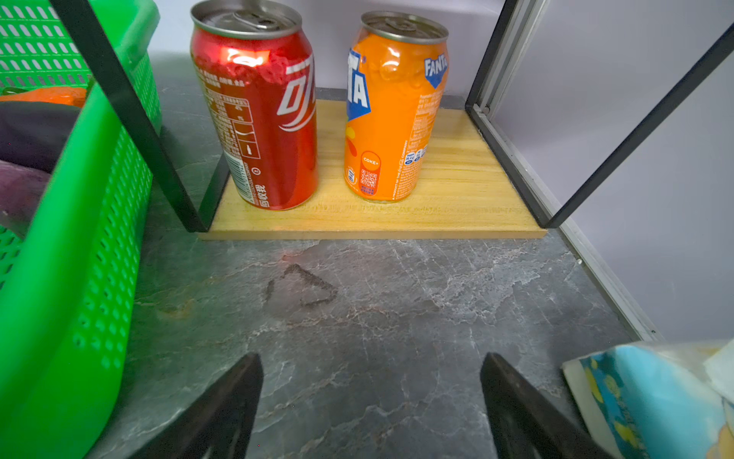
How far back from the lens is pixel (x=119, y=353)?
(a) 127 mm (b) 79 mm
a
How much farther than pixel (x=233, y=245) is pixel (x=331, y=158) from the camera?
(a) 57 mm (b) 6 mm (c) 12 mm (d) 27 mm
a
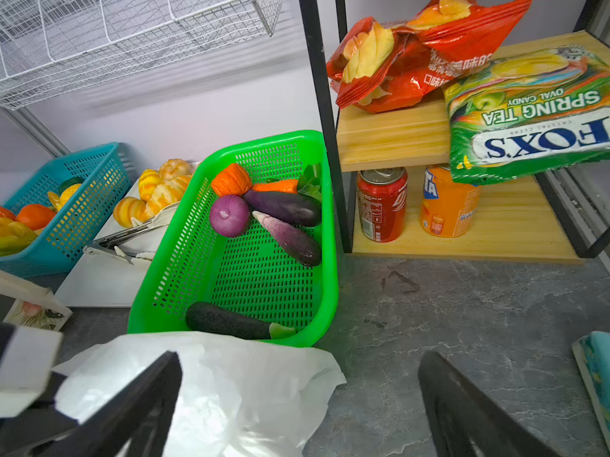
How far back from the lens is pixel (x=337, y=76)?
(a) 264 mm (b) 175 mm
a
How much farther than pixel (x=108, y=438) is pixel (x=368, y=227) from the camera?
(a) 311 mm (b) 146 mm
a
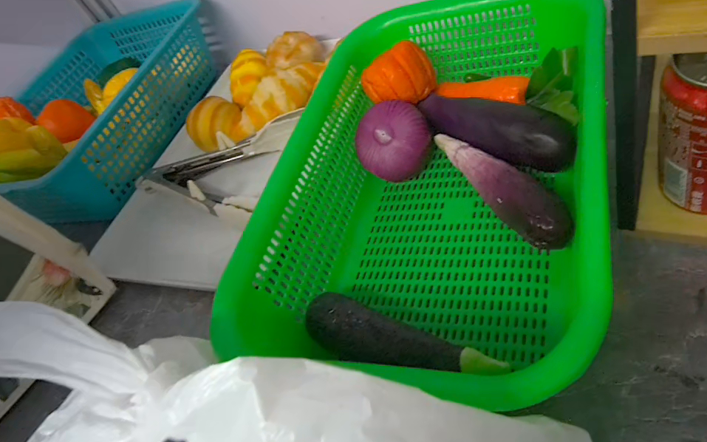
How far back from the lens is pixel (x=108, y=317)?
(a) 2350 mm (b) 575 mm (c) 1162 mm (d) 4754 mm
b
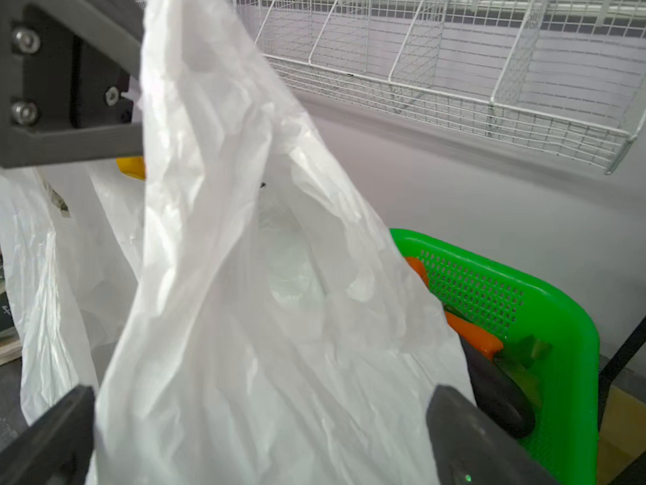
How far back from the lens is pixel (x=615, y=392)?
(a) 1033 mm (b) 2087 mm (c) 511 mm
c
